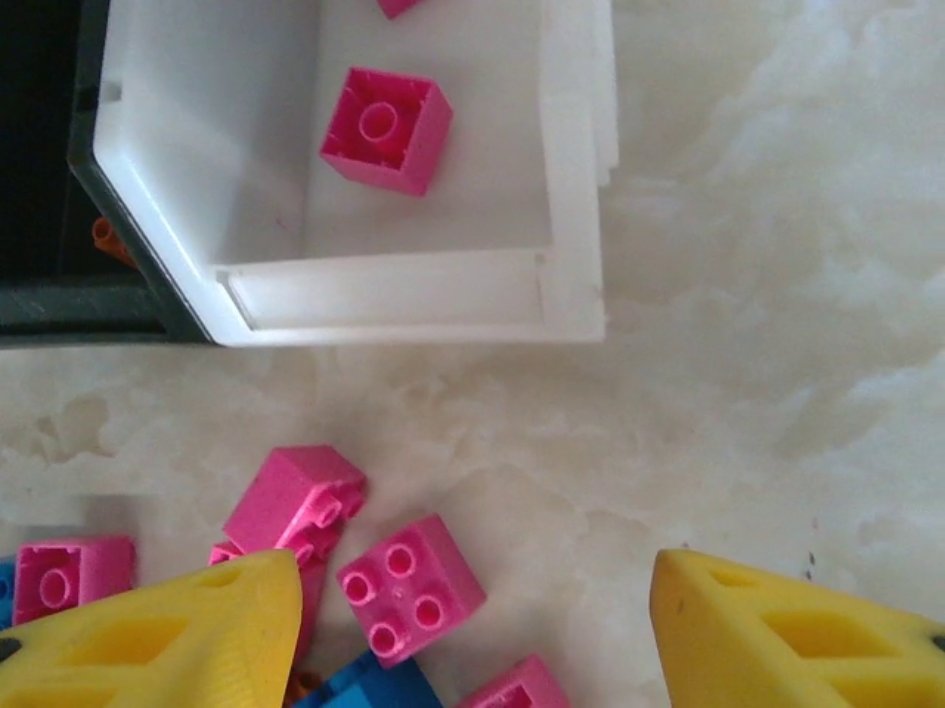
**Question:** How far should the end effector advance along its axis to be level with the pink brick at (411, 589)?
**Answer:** 5.4 centimetres.

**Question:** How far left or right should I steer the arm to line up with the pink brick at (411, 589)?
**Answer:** 1.8 centimetres left.

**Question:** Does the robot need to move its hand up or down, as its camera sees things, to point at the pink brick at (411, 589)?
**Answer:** Down.

